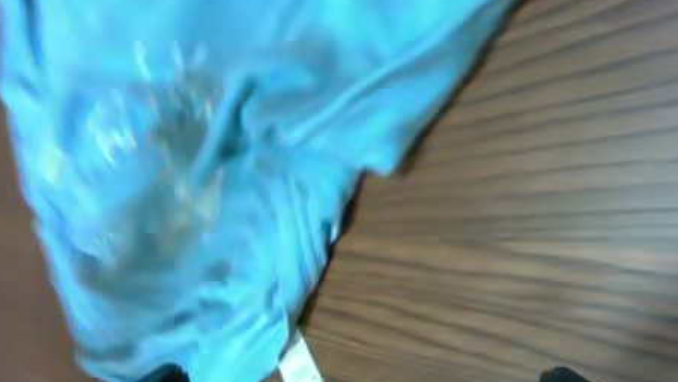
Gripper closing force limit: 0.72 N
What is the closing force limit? The gripper closing force limit is 0.72 N.
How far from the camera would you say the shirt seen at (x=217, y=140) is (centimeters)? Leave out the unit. 30.6
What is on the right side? It is a brown surface with a wood-grain pattern.
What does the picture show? A blurry close-up of crumpled blue fabric with a shiny printed patch, lying on a brown wood-grain surface.
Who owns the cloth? Can't tell from the photo.
